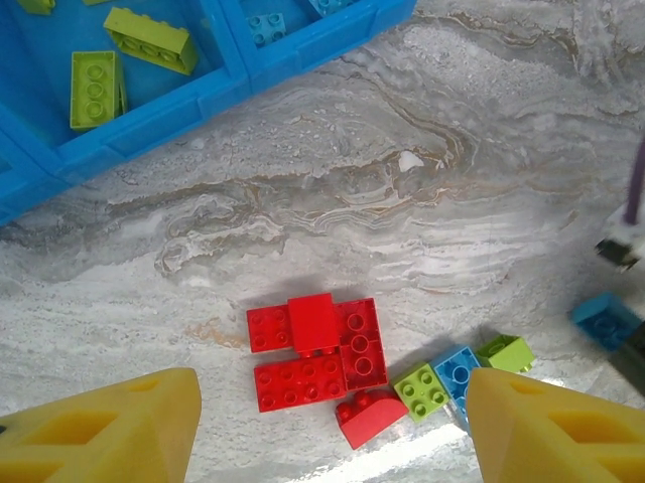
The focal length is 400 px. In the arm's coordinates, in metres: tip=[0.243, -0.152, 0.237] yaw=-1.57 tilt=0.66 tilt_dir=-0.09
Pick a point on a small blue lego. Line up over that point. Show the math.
Small blue lego: pixel (603, 317)
Where the gripper would land: (313, 346)
Offset right in the image ≈ 0.231 m
Offset up in the image ≈ 0.021 m
Image right, in the arm's axes = (cos(yaw), sin(yaw)) = (cos(-1.57), sin(-1.57)) = (0.001, -1.000)
Image up, in the arm's axes = (-sin(yaw), cos(yaw)) = (1.000, 0.001)
Move = offset right · image right + offset up · image up = 0.231 · (0.001, -1.000) + 0.021 · (1.000, 0.001) = (0.021, -0.231) m
Target = tip + move = (0.243, -0.152) + (0.021, -0.231) = (0.264, -0.383) m
Distance to move = √(0.021² + (-0.231)²) = 0.232 m
Lined up before the move (within 0.02 m)? 0.232 ≥ 0.02, so no
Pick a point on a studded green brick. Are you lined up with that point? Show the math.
Studded green brick: pixel (507, 352)
Where the gripper would land: (313, 346)
Offset right in the image ≈ 0.142 m
Offset up in the image ≈ -0.004 m
Image right, in the arm's axes = (cos(yaw), sin(yaw)) = (cos(-1.57), sin(-1.57)) = (0.001, -1.000)
Image up, in the arm's axes = (-sin(yaw), cos(yaw)) = (1.000, 0.001)
Move = offset right · image right + offset up · image up = 0.142 · (0.001, -1.000) + (-0.004) · (1.000, 0.001) = (-0.004, -0.142) m
Target = tip + move = (0.243, -0.152) + (-0.004, -0.142) = (0.239, -0.294) m
Distance to move = √((-0.004)² + (-0.142)²) = 0.142 m
Lined up (within 0.02 m)? 0.142 ≥ 0.02, so no
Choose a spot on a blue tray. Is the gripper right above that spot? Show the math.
Blue tray: pixel (47, 158)
Where the gripper would land: (313, 346)
Offset right in the image ≈ -0.177 m
Offset up in the image ≈ 0.121 m
Image right, in the arm's axes = (cos(yaw), sin(yaw)) = (cos(-1.57), sin(-1.57)) = (0.001, -1.000)
Image up, in the arm's axes = (-sin(yaw), cos(yaw)) = (1.000, 0.001)
Move = offset right · image right + offset up · image up = -0.177 · (0.001, -1.000) + 0.121 · (1.000, 0.001) = (0.121, 0.177) m
Target = tip + move = (0.243, -0.152) + (0.121, 0.177) = (0.364, 0.025) m
Distance to move = √(0.121² + 0.177²) = 0.214 m
Lined up (within 0.02 m)? 0.214 ≥ 0.02, so no
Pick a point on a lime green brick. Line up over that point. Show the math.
Lime green brick: pixel (151, 40)
Where the gripper would land: (313, 346)
Offset right in the image ≈ -0.129 m
Offset up in the image ≈ 0.231 m
Image right, in the arm's axes = (cos(yaw), sin(yaw)) = (cos(-1.57), sin(-1.57)) = (0.001, -1.000)
Image up, in the arm's axes = (-sin(yaw), cos(yaw)) = (1.000, 0.001)
Move = offset right · image right + offset up · image up = -0.129 · (0.001, -1.000) + 0.231 · (1.000, 0.001) = (0.231, 0.129) m
Target = tip + move = (0.243, -0.152) + (0.231, 0.129) = (0.474, -0.023) m
Distance to move = √(0.231² + 0.129²) = 0.265 m
Lined up before the move (within 0.02 m)? 0.265 ≥ 0.02, so no
